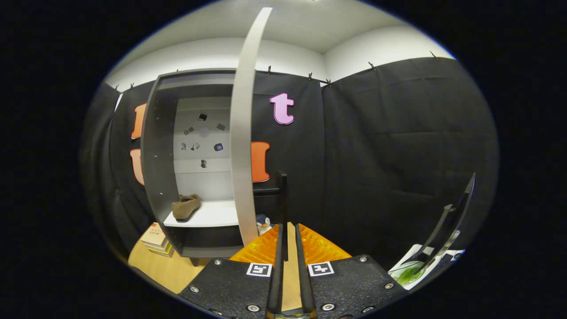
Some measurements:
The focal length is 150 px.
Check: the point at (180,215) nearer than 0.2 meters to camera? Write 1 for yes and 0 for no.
0
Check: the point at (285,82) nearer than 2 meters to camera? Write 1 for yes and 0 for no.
1
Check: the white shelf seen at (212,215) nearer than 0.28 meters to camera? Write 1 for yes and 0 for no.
0
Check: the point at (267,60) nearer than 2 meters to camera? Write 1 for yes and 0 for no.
1
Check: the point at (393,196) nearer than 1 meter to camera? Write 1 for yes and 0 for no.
1
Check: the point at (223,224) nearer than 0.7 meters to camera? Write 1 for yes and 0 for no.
1
